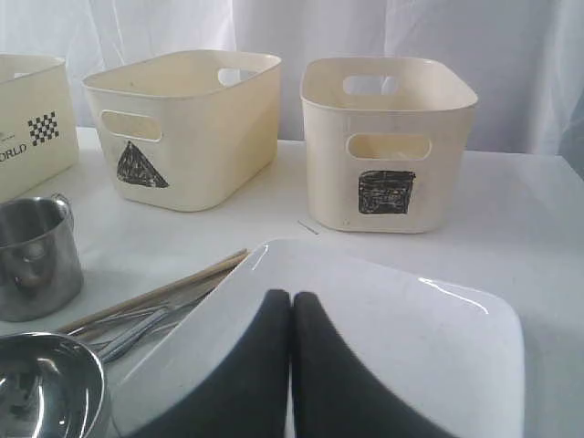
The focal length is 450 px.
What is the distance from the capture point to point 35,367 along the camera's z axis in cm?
25.5

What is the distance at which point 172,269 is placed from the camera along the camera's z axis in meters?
0.43

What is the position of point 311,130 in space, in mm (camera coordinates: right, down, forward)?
(20, -67, 426)

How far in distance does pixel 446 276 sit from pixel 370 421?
37.0 cm

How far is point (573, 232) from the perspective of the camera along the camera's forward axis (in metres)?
0.46

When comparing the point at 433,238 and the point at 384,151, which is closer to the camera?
the point at 433,238

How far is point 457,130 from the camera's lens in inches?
15.48

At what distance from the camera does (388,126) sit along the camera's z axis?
1.280 feet

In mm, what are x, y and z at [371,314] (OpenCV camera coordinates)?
(65, 90, 360)

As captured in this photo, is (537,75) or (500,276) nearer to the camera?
(500,276)

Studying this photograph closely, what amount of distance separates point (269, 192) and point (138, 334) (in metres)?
0.26

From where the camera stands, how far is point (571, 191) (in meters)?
0.54

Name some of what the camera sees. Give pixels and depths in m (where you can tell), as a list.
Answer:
- plate (401,319): 0.354 m
- square bin (388,140)

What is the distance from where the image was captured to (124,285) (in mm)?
409

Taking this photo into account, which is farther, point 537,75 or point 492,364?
point 537,75

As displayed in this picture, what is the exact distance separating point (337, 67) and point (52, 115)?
0.37m

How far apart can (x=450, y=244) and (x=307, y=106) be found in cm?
19.8

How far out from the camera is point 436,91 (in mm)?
539
